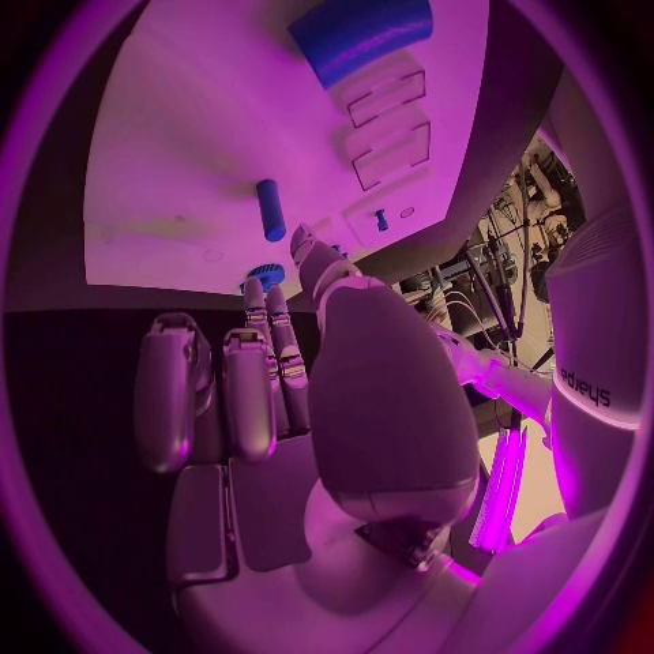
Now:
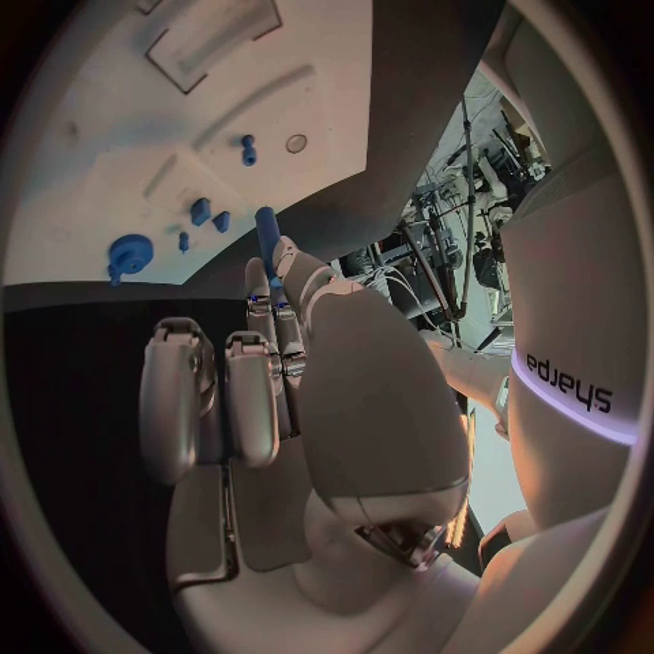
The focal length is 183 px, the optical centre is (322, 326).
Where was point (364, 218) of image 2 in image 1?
[435, 249]
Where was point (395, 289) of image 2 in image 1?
[457, 309]
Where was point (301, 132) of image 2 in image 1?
[412, 206]
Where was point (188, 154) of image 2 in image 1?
[338, 218]
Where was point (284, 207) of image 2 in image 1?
[381, 248]
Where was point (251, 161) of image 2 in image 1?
[384, 230]
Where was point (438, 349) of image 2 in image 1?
[497, 366]
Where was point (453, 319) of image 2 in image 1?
[510, 339]
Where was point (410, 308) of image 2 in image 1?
[470, 325]
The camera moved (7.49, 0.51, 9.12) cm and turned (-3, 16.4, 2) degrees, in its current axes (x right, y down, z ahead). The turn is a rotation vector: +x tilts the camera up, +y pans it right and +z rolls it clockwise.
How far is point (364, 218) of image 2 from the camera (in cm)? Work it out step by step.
Same point in image 1: (435, 249)
Lens distortion: too large to triangulate
Estimated depth ≈ 42.0 cm
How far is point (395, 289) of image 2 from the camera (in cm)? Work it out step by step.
Same point in image 1: (457, 309)
Lens distortion: too large to triangulate
Estimated depth ≈ 135.3 cm
